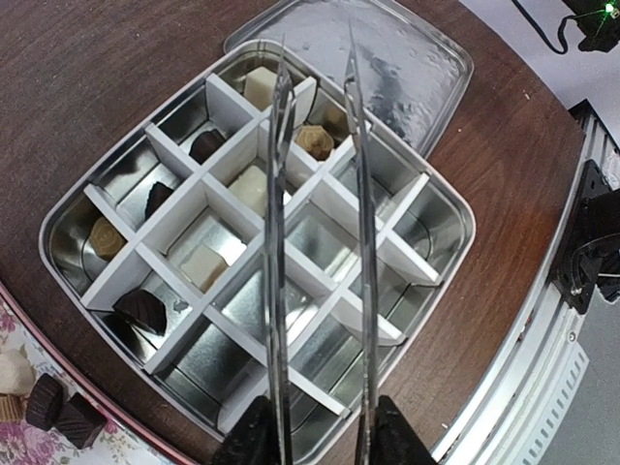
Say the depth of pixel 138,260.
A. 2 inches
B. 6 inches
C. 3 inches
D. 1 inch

B

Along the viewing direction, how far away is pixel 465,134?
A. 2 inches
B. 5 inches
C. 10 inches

C

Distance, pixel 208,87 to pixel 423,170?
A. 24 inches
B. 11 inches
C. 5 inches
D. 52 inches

C

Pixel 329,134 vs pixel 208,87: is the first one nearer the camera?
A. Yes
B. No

B

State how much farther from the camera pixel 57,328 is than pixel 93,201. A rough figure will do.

1 inch

